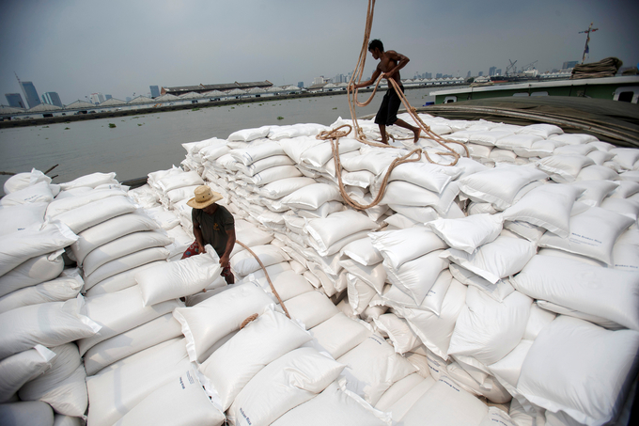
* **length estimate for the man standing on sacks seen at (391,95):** 4 ft
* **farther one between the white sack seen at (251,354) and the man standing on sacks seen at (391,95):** The man standing on sacks
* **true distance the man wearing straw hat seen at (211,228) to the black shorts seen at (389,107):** 9 ft
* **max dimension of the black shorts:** 2 ft
